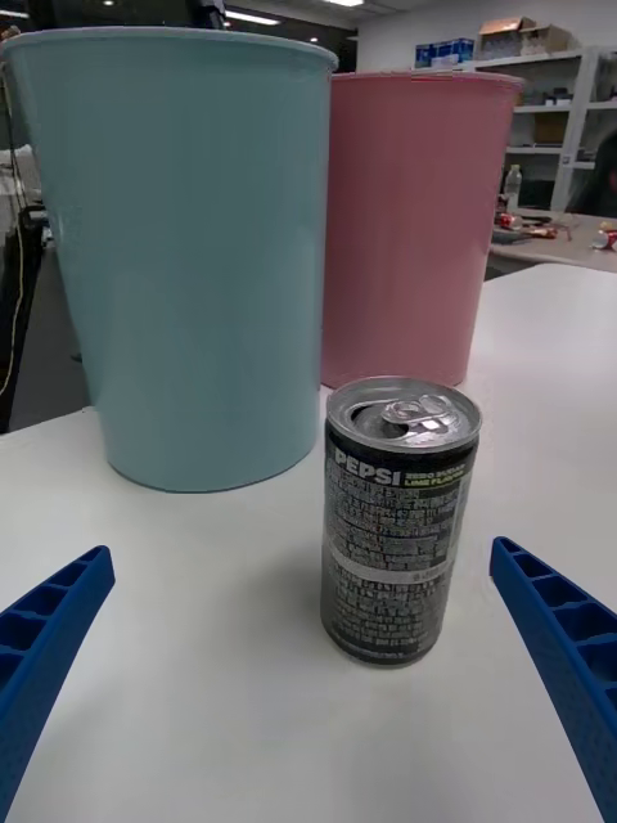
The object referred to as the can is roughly 0.112 metres long.
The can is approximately 0.047 metres in width.
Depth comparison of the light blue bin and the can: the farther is the light blue bin.
